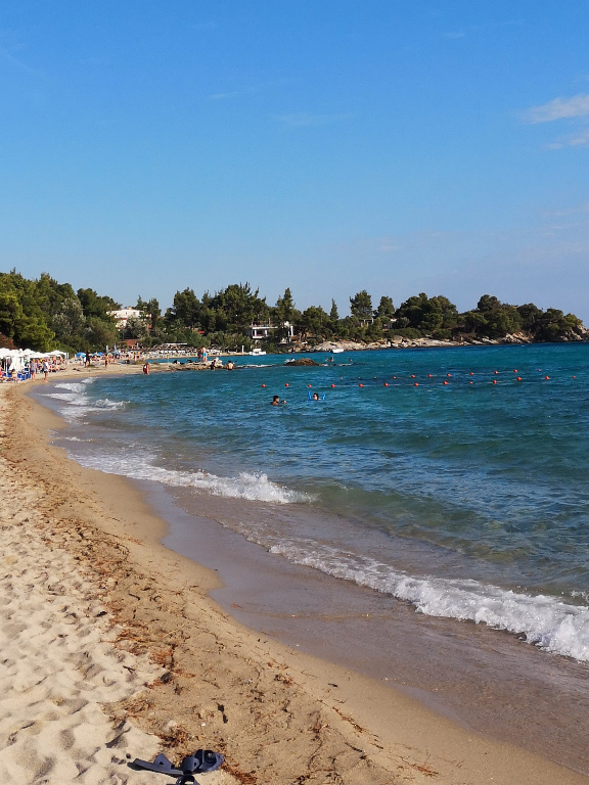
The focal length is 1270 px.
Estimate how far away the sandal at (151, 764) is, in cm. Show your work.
Edge pixels: (128, 759), (181, 771)
True size ≈ 22.1 cm
Size in the image = sqrt((181 - 128)^2 + (771 - 759)^2) = 54 px
Depth = focal length * true size / size in the image = 1270 * 22.1 / 54 = 519.8 cm
